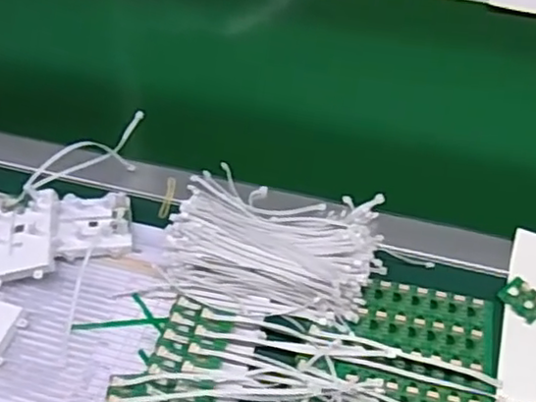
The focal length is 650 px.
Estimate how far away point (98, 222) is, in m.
0.58
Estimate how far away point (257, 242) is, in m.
0.57
